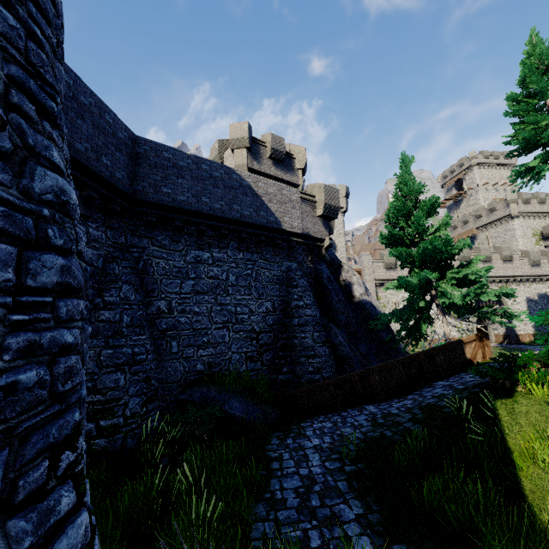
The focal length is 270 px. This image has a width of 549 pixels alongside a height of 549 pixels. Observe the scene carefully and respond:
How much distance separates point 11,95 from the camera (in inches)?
121

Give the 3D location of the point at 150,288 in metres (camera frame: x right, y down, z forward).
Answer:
(-4.60, 0.52, 10.18)

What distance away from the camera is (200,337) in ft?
36.1

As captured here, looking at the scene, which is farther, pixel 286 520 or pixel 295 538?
pixel 286 520

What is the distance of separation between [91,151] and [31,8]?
482cm

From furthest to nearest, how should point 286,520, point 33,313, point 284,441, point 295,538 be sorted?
point 284,441 > point 286,520 > point 295,538 > point 33,313

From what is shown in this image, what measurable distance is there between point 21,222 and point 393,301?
34818 millimetres

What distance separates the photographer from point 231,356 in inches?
459

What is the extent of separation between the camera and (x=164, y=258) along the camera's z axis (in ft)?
35.0

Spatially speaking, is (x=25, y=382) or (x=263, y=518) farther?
(x=263, y=518)

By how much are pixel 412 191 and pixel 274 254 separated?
7416 mm

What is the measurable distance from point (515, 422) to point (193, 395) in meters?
9.23

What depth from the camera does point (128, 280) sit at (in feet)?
30.2

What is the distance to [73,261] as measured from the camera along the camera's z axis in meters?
3.57

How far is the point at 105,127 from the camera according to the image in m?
8.77

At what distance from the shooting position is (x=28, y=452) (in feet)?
8.88

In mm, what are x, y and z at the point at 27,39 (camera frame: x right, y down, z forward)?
(-3224, -3068, 3576)

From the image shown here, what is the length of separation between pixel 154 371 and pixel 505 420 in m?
9.56

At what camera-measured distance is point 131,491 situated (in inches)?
201

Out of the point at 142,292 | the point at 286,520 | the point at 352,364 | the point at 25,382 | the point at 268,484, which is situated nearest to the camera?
the point at 25,382

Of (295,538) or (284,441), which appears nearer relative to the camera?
(295,538)

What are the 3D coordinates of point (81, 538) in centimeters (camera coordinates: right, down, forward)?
(-225, 308, 320)

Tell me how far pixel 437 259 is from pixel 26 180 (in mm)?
13812
